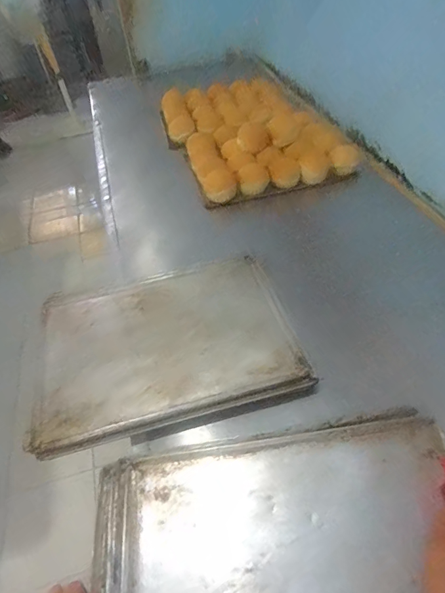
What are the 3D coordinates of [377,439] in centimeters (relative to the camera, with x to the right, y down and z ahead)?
(22.1, 20.5, 57.2)

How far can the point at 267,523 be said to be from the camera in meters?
0.511

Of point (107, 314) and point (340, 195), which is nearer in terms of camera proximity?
point (107, 314)

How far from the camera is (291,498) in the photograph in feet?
1.734

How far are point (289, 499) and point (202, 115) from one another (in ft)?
4.236

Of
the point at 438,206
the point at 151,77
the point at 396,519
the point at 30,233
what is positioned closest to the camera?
the point at 396,519

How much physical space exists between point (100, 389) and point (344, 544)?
427mm

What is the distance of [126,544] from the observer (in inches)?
19.91

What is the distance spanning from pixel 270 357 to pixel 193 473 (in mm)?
227

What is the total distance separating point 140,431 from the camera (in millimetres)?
622

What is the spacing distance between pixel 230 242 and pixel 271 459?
70.0 centimetres

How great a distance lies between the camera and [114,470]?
57.4 centimetres

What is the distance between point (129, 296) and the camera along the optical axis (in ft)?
2.690

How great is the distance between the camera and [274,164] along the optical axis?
1.103 m

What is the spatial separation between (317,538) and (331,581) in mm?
45

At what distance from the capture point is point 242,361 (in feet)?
2.269

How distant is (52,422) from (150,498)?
0.203 metres

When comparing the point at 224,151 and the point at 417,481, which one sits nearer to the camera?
the point at 417,481

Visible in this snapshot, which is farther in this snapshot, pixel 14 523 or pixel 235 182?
pixel 14 523

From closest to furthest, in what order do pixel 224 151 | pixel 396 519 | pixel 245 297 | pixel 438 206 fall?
pixel 396 519, pixel 245 297, pixel 438 206, pixel 224 151

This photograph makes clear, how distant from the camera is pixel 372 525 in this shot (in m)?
0.496

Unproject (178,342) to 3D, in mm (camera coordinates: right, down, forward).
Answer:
(-81, 85, 730)

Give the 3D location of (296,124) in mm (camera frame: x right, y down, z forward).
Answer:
(227, -522, 1215)
